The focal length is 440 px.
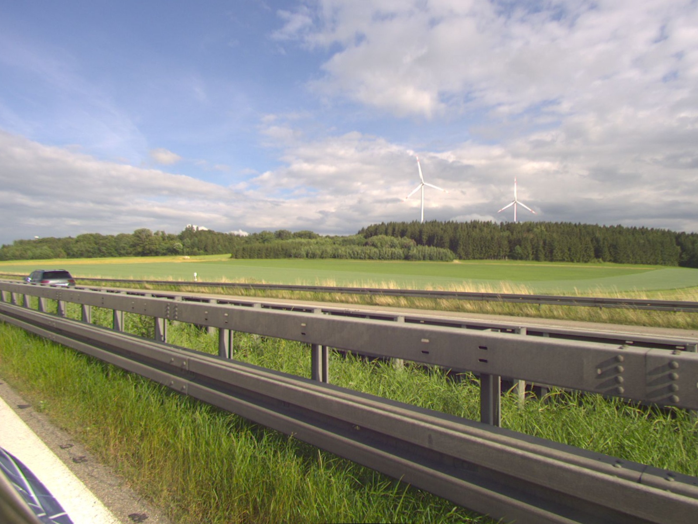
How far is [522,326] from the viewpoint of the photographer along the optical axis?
12.1 meters

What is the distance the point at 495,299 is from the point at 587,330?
533cm

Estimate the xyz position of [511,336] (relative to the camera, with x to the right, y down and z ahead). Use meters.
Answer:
(3.91, 1.75, 10.33)

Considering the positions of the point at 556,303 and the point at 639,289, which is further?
the point at 556,303

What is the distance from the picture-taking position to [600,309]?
14.1m

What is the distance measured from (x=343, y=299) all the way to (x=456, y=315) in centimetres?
746

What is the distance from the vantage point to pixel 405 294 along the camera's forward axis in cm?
1929

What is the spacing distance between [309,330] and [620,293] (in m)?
9.84

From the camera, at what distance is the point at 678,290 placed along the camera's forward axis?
12.8 metres

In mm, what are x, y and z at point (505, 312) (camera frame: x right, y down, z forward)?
(5746, 1799, 15680)

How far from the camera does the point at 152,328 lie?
757cm

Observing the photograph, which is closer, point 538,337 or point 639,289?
point 538,337

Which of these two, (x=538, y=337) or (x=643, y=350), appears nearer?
(x=643, y=350)

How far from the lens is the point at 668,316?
40.7 feet

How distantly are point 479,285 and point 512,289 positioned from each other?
1330 mm

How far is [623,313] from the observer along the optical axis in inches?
522

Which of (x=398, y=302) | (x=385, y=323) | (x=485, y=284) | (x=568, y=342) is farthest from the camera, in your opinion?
(x=398, y=302)

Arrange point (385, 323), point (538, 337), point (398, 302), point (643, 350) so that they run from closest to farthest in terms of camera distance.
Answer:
point (643, 350), point (538, 337), point (385, 323), point (398, 302)

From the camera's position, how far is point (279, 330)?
12125 millimetres

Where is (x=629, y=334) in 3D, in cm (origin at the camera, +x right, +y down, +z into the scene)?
(694, 173, 1047)

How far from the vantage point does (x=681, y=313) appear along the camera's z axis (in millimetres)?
12417

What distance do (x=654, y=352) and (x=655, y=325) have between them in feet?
16.7

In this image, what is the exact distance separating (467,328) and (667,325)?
19.5 feet
